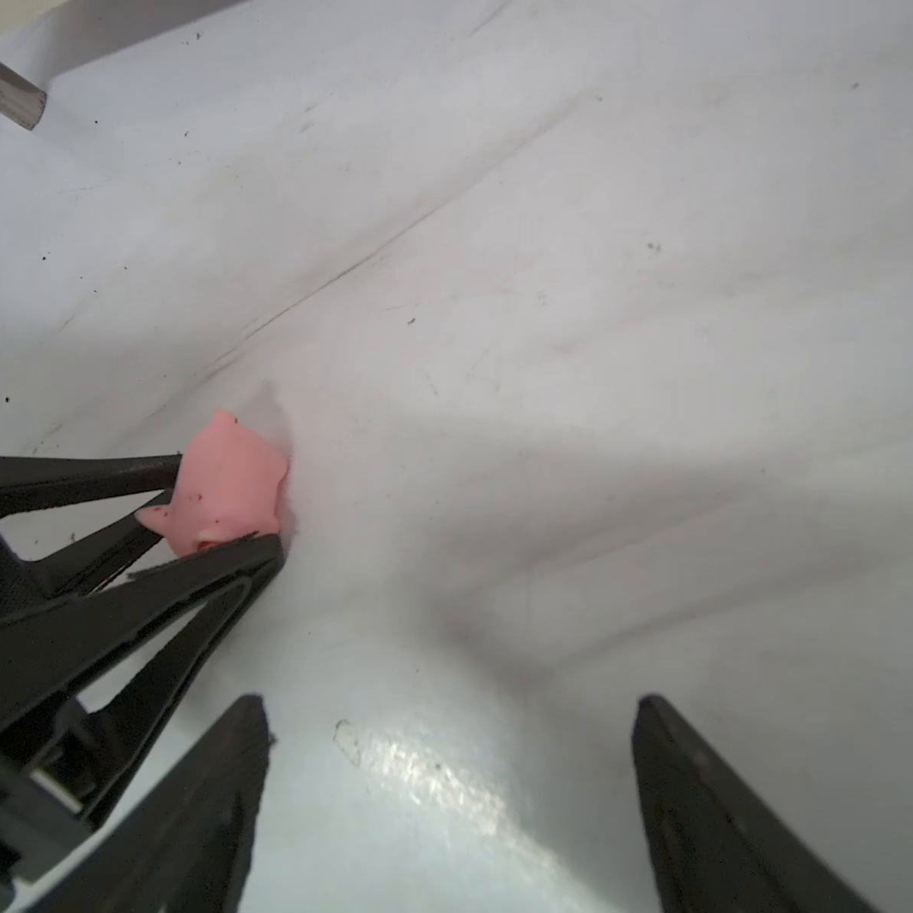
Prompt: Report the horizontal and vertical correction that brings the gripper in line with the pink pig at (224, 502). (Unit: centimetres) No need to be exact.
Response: left: 6 cm, up: 1 cm

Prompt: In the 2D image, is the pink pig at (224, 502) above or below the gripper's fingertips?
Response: above

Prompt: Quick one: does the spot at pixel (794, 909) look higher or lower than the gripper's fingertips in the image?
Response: lower

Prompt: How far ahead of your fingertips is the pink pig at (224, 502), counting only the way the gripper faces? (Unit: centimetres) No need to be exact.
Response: around 6 cm

